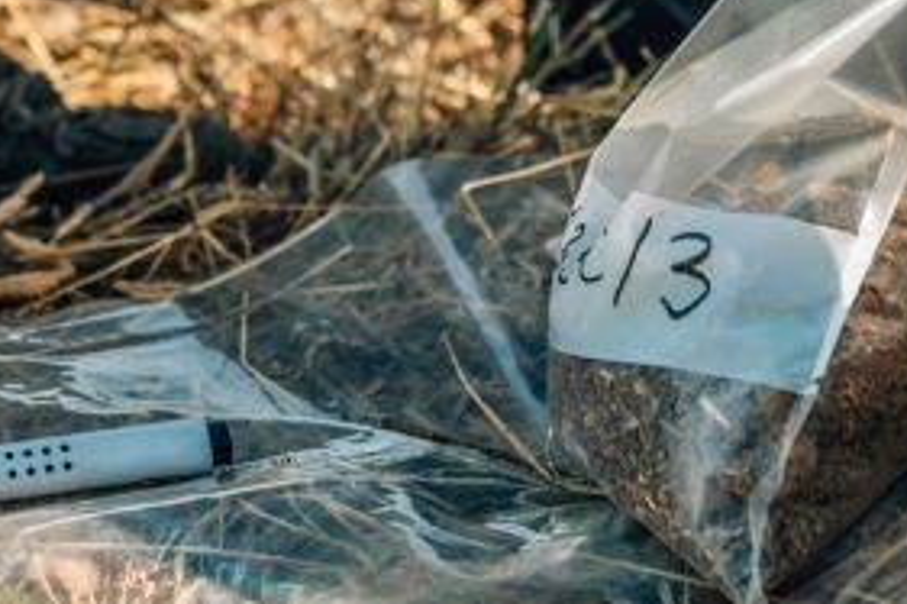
How far away from the viewer does the white sticker tape at x=702, y=289 sit? 1.26 meters
How far away does the black marker pen at x=8, y=473 sit from the point where this was shot? 1.32 meters
Quick one: depth of the soil sample in bag at x=769, y=431? 1.24 meters
